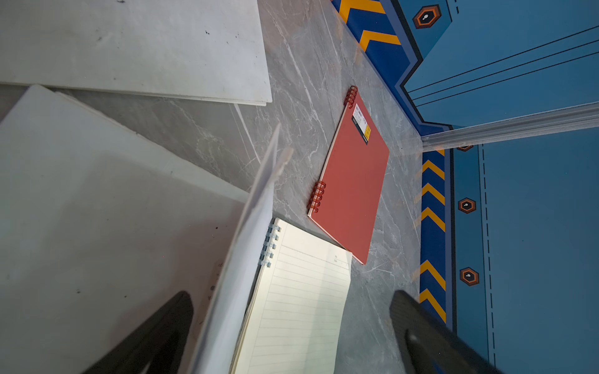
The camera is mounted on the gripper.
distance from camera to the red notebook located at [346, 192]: 36.3 centimetres
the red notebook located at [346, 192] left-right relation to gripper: right
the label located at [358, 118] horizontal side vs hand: right
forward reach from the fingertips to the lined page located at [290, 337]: 8.8 centimetres
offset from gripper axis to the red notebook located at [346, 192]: right: 9.3 centimetres, down: 8.8 centimetres
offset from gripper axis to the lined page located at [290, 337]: left: 0.3 centimetres, down: 18.6 centimetres
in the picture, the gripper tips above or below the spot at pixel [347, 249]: below
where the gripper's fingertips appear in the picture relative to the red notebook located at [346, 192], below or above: below
